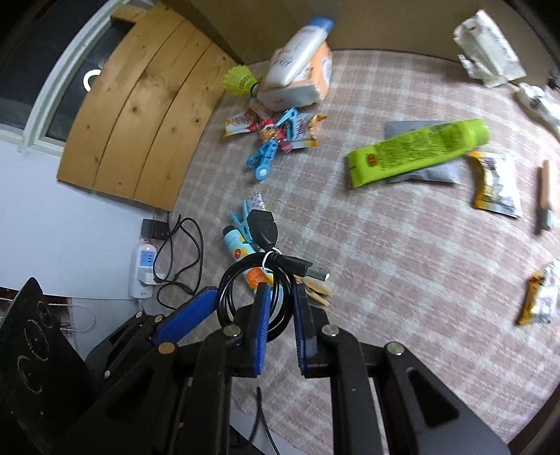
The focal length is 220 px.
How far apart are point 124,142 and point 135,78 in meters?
0.13

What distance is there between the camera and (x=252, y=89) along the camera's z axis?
29.0cm

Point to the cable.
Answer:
[264, 227]

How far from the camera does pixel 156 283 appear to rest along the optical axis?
370 mm

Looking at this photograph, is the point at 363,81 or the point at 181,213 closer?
the point at 363,81

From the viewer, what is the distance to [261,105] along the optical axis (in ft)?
0.90

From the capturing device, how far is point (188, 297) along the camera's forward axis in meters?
0.33

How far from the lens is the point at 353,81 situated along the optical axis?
8.51 inches

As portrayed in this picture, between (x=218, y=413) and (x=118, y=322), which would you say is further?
(x=118, y=322)

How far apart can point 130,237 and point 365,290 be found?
0.47 meters

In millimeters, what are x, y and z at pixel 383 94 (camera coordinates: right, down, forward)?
(120, -167, 193)

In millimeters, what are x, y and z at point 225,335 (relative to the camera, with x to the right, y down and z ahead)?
(-22, 39, 76)

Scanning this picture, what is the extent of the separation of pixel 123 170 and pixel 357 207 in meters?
0.40

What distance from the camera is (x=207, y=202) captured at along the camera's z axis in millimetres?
335

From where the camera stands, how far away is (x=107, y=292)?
382 mm

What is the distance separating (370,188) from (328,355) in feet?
0.56

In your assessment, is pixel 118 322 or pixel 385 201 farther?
pixel 118 322

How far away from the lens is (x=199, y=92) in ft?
1.14
